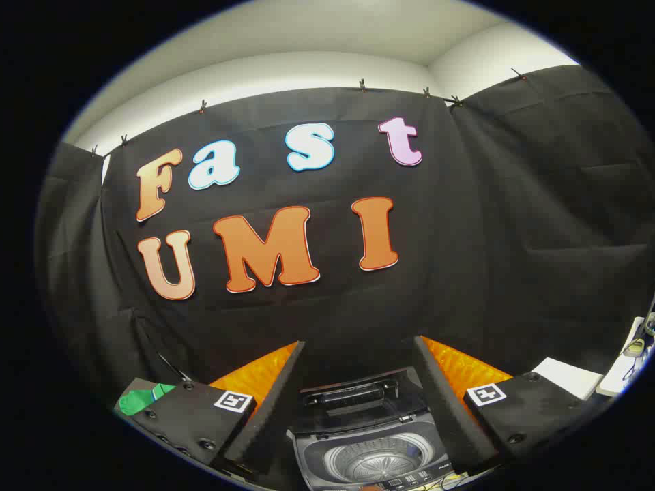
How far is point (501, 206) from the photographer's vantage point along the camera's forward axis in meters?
0.787

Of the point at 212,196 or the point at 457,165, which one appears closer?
the point at 212,196

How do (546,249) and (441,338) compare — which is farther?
(441,338)

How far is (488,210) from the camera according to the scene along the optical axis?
2.782 ft

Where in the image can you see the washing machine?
[366,456]

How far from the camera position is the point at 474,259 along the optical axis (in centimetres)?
88.8

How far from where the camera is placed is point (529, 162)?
2.076 feet

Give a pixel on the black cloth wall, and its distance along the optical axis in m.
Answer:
(529, 225), 0.677 m

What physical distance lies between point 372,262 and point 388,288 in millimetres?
148

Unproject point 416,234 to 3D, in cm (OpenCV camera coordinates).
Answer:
(37.6, -5.3, 88.0)

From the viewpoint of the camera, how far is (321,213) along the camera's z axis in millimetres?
824

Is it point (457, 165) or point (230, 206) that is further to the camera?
point (457, 165)

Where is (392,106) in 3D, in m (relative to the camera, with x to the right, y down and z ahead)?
(0.305, -0.842, 0.887)

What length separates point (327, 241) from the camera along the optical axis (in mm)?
826

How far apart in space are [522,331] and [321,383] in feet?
3.471

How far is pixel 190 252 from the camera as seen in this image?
744 millimetres

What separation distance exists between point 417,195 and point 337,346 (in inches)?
32.52

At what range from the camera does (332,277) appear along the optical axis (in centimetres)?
83.0

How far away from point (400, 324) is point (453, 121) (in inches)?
52.38

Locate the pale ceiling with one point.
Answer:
(338, 41)
